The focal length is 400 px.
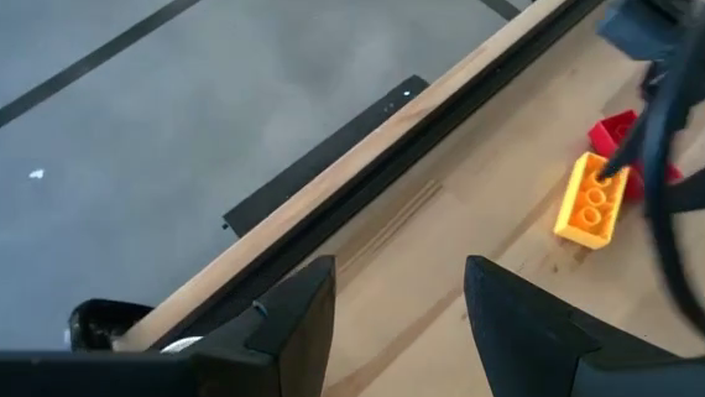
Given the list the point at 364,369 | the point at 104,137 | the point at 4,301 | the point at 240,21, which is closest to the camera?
the point at 364,369

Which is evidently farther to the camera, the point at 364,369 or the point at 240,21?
the point at 240,21

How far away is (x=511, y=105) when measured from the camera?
32.9 centimetres

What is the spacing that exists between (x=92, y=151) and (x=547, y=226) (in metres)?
1.478

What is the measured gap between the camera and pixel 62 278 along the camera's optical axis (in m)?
1.205

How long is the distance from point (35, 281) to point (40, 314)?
10.5cm

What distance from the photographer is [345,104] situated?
53.85 inches

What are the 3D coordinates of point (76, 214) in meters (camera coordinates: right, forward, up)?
(-0.861, 1.279, -0.051)

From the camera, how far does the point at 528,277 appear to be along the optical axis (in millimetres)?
275

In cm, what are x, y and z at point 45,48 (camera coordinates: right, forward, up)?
(-112.8, 152.3, 55.0)

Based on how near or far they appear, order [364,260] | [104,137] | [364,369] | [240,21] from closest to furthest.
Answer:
[364,369], [364,260], [104,137], [240,21]

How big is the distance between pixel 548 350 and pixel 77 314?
29.1cm

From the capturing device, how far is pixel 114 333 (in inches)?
10.75

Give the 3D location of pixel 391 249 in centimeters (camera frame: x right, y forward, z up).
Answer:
(2.9, 29.3, -3.7)

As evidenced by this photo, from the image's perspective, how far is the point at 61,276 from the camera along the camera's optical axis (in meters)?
1.207

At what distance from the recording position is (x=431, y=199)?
304 mm

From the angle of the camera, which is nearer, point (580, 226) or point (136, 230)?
point (580, 226)

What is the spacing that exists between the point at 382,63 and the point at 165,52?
31.24 inches

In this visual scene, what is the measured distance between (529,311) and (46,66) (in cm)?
188.8

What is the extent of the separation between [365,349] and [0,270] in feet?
4.687

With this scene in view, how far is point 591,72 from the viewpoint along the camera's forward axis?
0.336m

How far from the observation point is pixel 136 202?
1.282 metres

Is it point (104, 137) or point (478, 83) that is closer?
point (478, 83)
